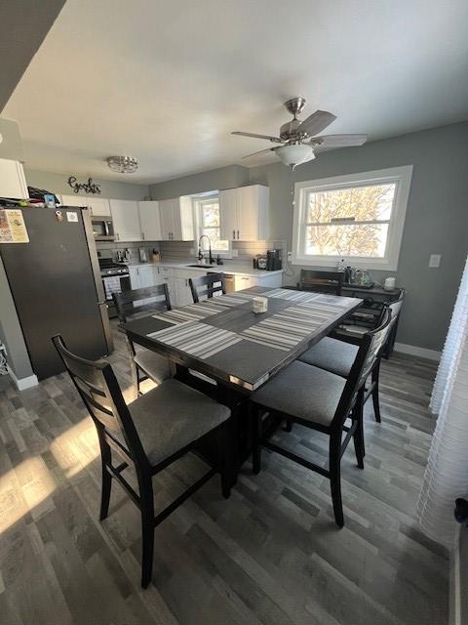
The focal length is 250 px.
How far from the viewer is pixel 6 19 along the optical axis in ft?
3.82

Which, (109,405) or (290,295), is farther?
(290,295)

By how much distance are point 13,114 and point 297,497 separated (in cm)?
347

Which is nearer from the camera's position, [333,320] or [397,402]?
[333,320]

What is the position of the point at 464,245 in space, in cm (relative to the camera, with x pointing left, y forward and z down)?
(-233, 251, -68)

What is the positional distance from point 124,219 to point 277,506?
4.97m

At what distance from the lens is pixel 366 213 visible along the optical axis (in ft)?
10.1

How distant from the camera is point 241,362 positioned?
3.67 feet

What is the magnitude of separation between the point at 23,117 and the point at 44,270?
127cm

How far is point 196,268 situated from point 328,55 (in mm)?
3174

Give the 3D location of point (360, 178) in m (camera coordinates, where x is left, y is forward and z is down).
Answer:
(-1.51, 2.97, -1.61)

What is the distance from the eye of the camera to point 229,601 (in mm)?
1009

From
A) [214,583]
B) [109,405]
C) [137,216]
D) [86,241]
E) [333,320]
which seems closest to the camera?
[109,405]

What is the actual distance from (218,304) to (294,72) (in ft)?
5.36

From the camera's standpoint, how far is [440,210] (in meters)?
2.59

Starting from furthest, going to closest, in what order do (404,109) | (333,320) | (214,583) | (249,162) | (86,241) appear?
(249,162) > (86,241) > (404,109) > (333,320) > (214,583)

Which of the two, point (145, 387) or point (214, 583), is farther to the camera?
point (145, 387)

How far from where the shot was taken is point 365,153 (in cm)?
290

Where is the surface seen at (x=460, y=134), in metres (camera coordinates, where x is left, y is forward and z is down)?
(-2.17, 2.37, -1.70)

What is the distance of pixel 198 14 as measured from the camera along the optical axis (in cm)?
117

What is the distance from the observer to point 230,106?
2.03 m

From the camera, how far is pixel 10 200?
7.21 feet

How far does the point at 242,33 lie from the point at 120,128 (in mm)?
1578
